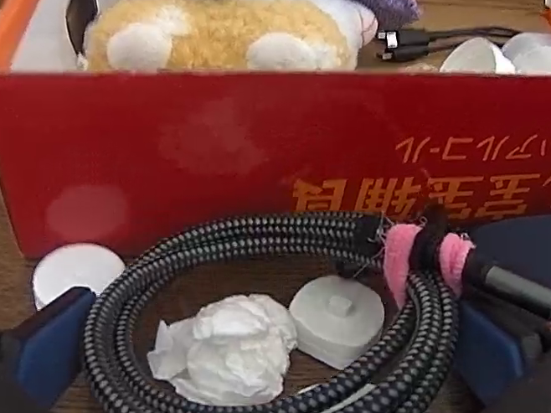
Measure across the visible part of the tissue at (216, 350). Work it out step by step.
Real size: about 3.6 cm
Edges: (152, 350), (291, 350)
Apparent size = 291 - 152 = 139 px
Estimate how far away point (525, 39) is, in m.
0.258
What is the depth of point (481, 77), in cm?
16.7
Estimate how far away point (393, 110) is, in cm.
17.0
